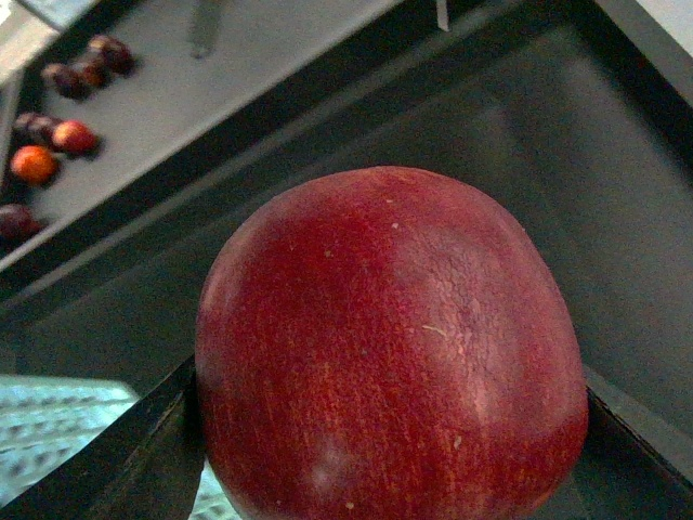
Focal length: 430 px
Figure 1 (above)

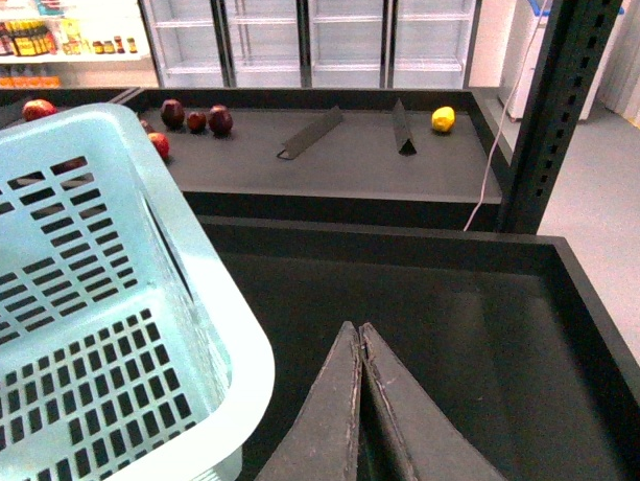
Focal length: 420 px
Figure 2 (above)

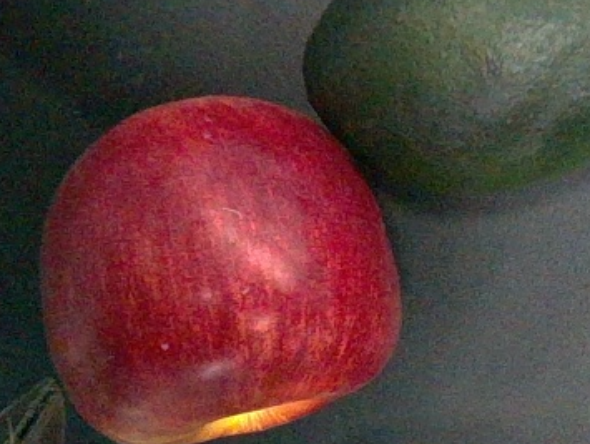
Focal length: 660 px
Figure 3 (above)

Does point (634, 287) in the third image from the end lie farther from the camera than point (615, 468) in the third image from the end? Yes
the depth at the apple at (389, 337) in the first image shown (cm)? Approx. 6.1 centimeters
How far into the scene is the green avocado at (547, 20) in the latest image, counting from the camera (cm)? Approx. 11.8 centimeters
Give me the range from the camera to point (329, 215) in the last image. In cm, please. Approx. 12.4 centimeters
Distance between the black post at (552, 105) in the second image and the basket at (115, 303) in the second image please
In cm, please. Approx. 63.2 centimeters
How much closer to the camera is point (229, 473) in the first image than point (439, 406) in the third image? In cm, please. 11.3 centimeters
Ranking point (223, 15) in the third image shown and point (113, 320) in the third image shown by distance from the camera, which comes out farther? Point (223, 15) in the third image shown
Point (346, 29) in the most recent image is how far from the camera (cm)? Approx. 13.1 centimeters
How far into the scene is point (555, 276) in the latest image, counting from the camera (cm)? Approx. 17.5 centimeters
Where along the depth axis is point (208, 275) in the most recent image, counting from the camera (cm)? Approx. 11.3 centimeters
